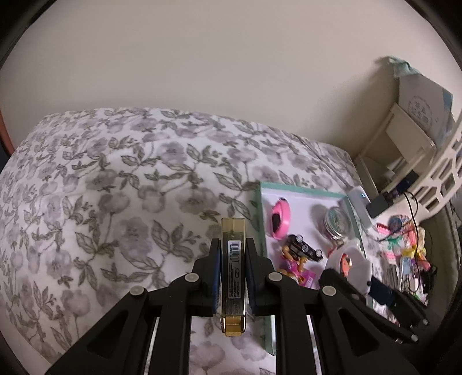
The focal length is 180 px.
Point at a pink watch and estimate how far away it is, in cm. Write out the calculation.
Pixel: (281, 210)
Endpoints: (281, 198), (281, 239)
Size in the image = 239 - 198 = 41 px
Real size ≈ 6.8 cm
Distance = focal length * real size / size in the image = 180 * 6.8 / 41 = 29.9 cm
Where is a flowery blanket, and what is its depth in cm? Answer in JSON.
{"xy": [113, 201], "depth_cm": 27.6}
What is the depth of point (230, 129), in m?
0.45
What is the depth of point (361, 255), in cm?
13.3
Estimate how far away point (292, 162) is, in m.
0.42
